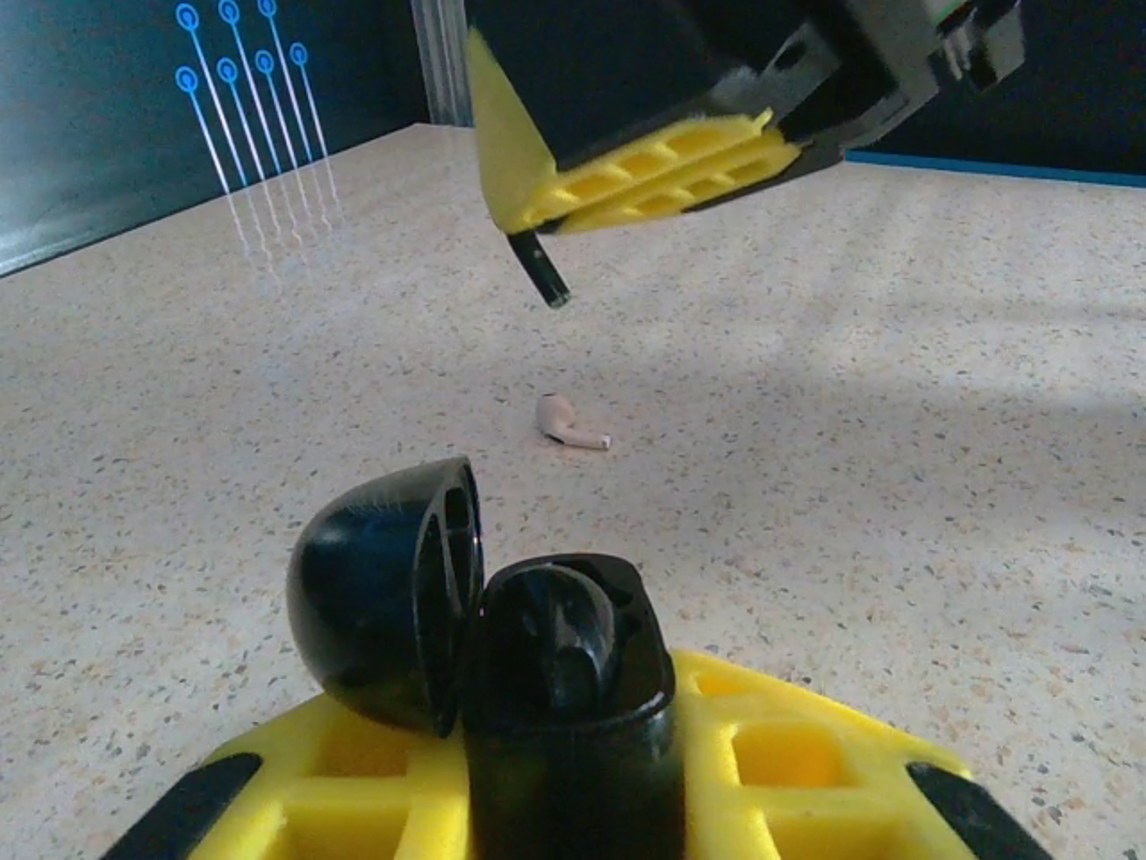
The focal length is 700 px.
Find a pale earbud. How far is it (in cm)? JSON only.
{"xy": [559, 420], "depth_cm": 27.2}
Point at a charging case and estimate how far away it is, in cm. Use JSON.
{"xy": [564, 654], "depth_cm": 6.0}
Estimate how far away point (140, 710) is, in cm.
18.8
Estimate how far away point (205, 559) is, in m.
0.23
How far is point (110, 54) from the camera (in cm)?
47.6
